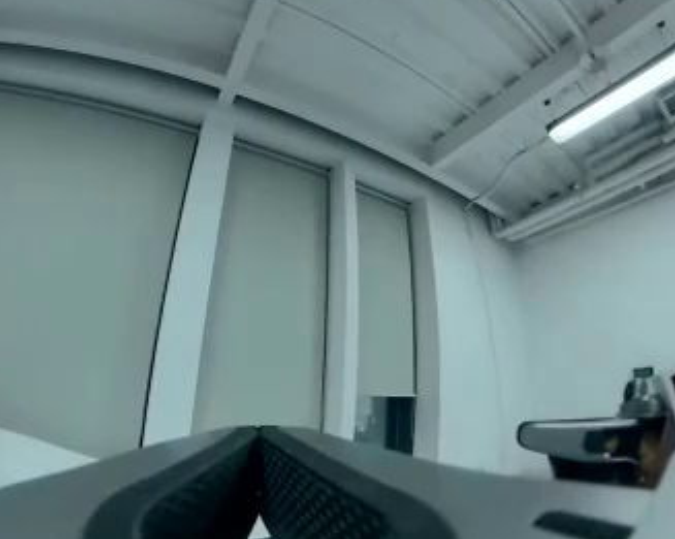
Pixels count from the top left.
distance from camera to the spot at pixel 517,325, in m?
Answer:
3.03
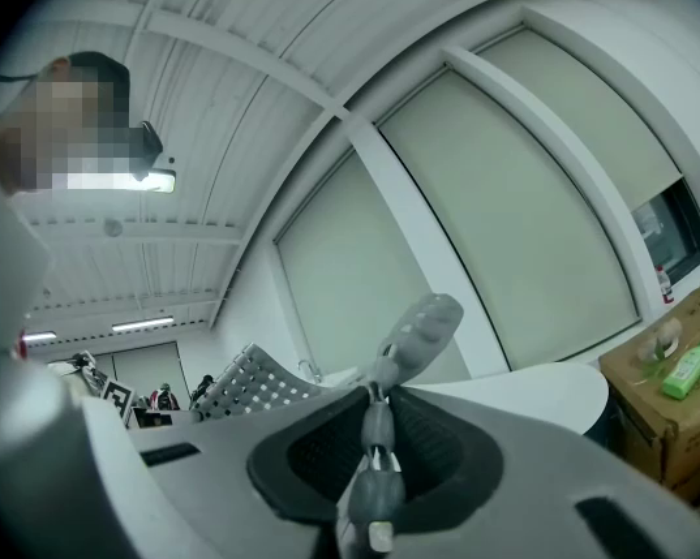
distance from camera to the spot at pixel 301,142, in m?
Answer:
1.54
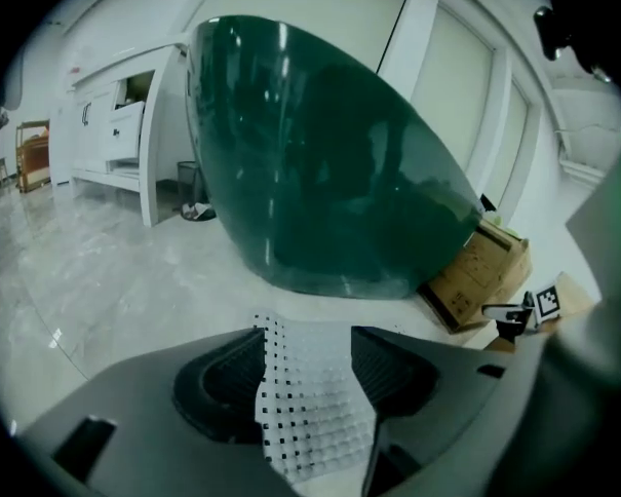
distance from camera to the spot at pixel 362,251, in m?
Answer:
0.38
